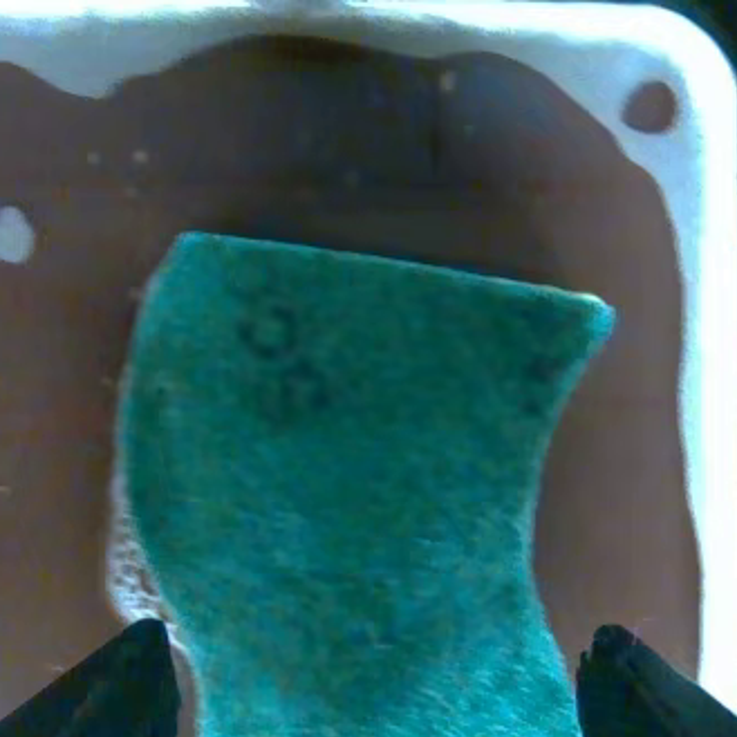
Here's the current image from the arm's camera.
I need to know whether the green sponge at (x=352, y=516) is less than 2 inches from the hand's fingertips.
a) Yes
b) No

a

